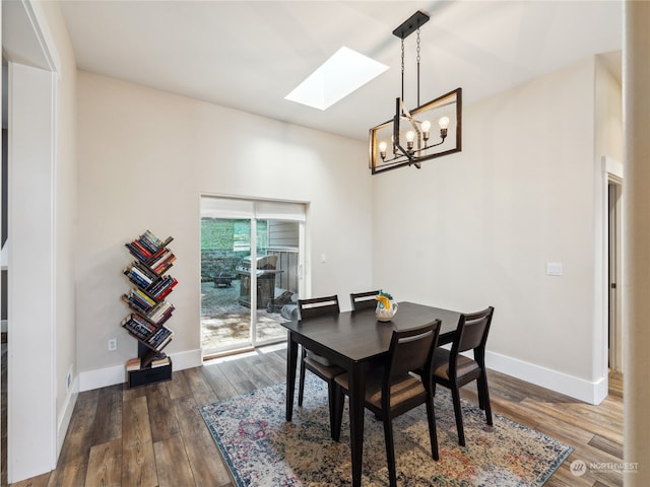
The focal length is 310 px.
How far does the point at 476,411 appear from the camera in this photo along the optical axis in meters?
2.57

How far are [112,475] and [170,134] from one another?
122 inches

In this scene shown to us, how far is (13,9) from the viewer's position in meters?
1.46

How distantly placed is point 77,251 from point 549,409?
4552 mm

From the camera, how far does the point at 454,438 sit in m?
2.22

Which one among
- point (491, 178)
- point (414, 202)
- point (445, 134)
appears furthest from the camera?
point (414, 202)

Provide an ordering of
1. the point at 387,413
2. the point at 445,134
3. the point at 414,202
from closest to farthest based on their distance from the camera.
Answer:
the point at 387,413 → the point at 445,134 → the point at 414,202

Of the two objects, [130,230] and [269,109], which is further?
[269,109]

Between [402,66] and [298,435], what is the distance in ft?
10.3

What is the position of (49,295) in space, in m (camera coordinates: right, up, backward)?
(-1.70, -0.32, -1.90)

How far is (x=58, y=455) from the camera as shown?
6.64 ft

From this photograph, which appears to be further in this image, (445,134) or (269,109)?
(269,109)

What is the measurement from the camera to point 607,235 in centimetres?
318

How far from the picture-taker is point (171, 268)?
11.2ft

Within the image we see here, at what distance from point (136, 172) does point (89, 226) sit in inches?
27.6

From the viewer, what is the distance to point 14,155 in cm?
181

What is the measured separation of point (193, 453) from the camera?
2.10 m

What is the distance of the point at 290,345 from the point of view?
2426 mm

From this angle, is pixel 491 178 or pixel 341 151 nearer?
pixel 491 178

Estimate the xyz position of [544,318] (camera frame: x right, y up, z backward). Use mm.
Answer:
(2207, -749, -3086)

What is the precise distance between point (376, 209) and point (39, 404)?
4.43m

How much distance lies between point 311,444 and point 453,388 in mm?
1078

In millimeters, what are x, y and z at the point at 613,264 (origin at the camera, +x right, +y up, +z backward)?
(3167, -228, -3369)
